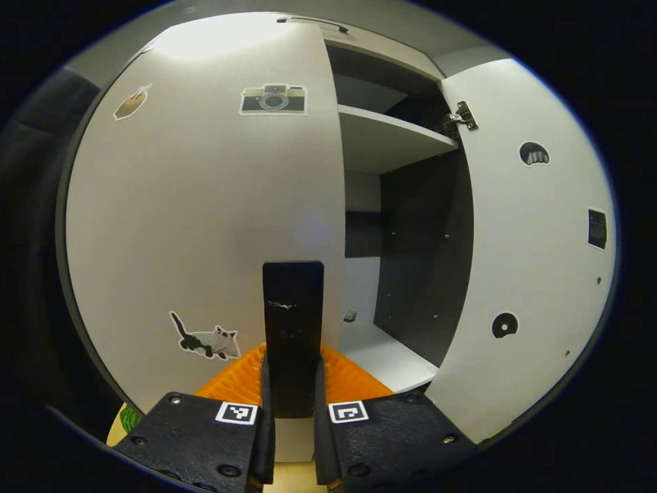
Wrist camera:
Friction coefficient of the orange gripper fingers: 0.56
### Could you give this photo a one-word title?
Cupboard

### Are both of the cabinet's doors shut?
No, the door on the right is standing open.

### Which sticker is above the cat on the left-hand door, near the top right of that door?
The camera sticker is above the cat, near the top right of the left-hand door.

### What's the range from the camera to the cat sticker located at column 206, row 339?
Approximately 138 mm

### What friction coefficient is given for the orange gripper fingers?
The friction coefficient given for the orange gripper fingers is 0.56.

